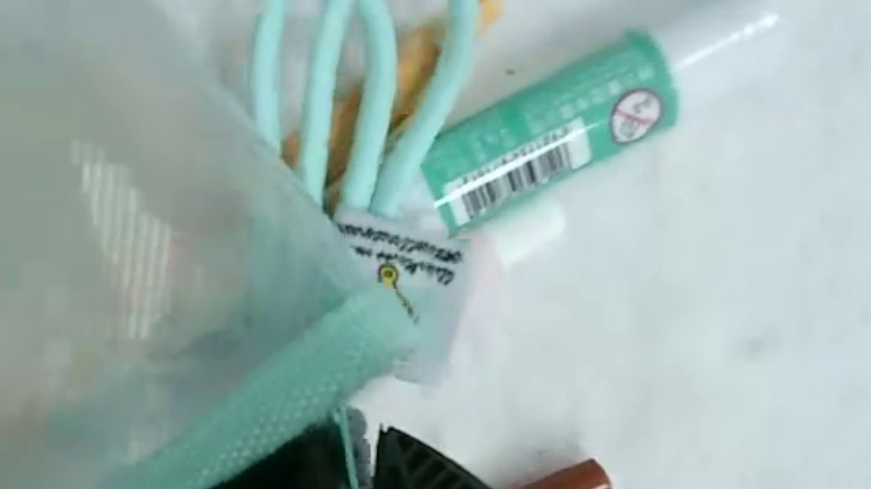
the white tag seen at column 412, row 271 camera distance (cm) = 15.2
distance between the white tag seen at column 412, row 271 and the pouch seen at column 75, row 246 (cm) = 7.3
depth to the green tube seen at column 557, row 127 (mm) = 151
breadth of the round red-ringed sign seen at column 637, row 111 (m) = 0.013
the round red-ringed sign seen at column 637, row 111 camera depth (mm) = 152
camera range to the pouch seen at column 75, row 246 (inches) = 6.1
